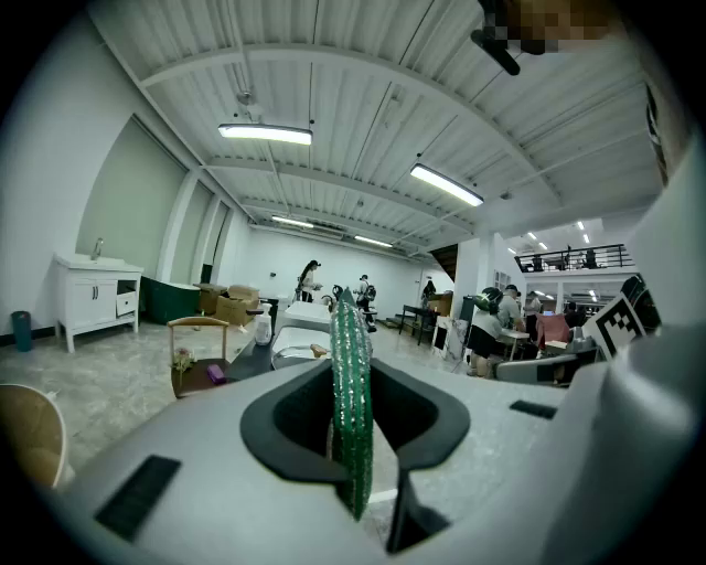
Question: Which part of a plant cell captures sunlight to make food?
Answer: The chloroplast

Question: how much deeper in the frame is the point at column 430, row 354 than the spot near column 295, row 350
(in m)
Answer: 2.5m

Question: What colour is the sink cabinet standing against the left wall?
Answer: The sink cabinet is white.

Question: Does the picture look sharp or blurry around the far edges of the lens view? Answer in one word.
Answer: Blurry

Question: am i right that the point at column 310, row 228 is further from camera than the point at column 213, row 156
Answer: yes

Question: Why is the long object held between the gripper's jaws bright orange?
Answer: It isn't orange; the object between the jaws is green with a sparkly, silvery pattern.

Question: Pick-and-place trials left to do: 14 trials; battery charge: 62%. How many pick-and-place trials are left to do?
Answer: There are 14 trials left to do.

